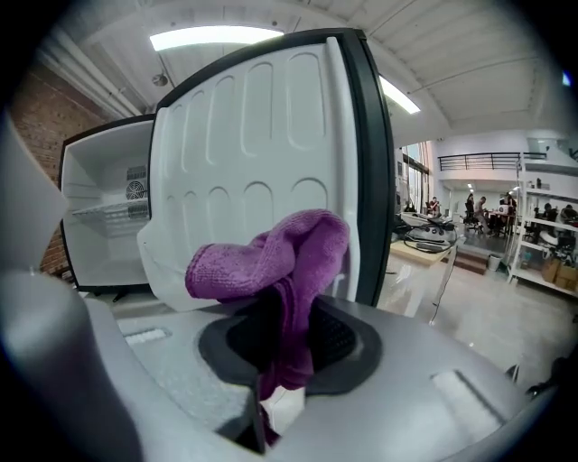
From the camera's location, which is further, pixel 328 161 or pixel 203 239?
pixel 203 239

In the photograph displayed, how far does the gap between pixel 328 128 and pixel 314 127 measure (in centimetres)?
1.2

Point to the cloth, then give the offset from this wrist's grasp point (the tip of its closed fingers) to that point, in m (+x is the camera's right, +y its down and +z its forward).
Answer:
(270, 263), offset (-0.008, -0.030, -0.018)

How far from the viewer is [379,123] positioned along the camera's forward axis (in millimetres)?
105

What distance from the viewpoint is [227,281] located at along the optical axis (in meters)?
0.075

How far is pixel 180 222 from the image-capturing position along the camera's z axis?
17.2cm

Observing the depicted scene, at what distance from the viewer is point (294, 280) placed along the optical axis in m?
0.095

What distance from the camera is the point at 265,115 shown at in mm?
114

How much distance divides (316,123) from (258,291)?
0.145 metres

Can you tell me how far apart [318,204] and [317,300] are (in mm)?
77

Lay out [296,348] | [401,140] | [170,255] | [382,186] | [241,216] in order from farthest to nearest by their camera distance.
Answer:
1. [401,140]
2. [170,255]
3. [241,216]
4. [382,186]
5. [296,348]

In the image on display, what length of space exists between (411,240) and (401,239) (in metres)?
0.073

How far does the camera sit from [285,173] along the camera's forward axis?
0.395ft

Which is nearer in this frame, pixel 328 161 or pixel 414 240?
pixel 328 161

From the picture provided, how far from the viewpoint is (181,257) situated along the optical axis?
0.605 feet

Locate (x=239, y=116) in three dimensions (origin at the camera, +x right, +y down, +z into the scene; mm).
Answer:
(-60, -127, 123)

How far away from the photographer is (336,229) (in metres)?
0.098

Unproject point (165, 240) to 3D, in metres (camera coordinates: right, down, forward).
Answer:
(-0.219, 0.020, 0.185)
